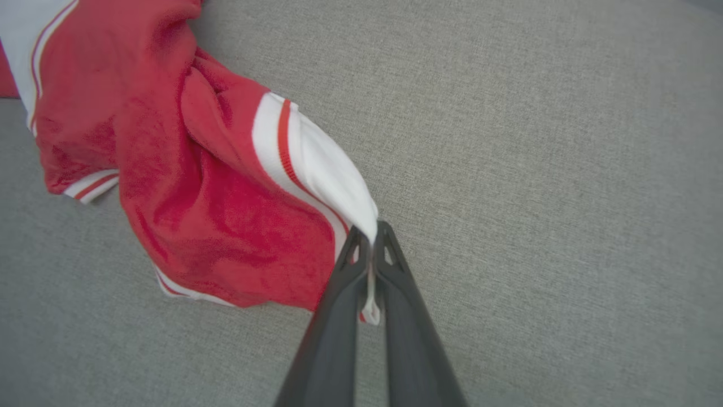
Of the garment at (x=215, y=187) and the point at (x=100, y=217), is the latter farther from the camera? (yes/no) yes
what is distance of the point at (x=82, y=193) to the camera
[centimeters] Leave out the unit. 16.9
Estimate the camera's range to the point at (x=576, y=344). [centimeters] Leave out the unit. 14.4
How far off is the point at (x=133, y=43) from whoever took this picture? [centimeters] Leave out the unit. 12.9
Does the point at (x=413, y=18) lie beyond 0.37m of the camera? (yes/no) no
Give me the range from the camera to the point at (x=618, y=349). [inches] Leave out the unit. 5.6
